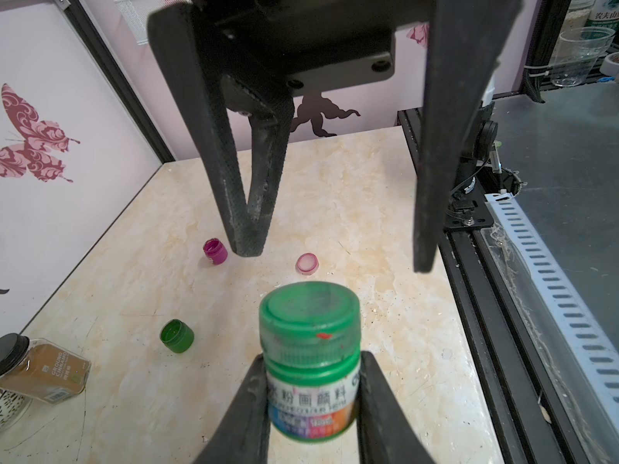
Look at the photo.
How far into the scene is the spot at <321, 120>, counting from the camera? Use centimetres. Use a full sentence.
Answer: The camera sees the spot at <321, 120> at a depth of 74.5 cm.
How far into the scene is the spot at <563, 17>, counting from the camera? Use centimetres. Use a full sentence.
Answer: The camera sees the spot at <563, 17> at a depth of 53.8 cm.
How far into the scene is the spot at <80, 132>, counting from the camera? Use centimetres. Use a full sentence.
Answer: The camera sees the spot at <80, 132> at a depth of 61.1 cm.
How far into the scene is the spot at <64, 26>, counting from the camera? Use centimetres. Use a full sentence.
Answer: The camera sees the spot at <64, 26> at a depth of 58.7 cm.
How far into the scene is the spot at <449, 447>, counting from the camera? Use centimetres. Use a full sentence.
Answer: The camera sees the spot at <449, 447> at a depth of 24.8 cm.
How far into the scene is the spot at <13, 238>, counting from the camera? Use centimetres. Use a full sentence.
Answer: The camera sees the spot at <13, 238> at a depth of 48.8 cm.
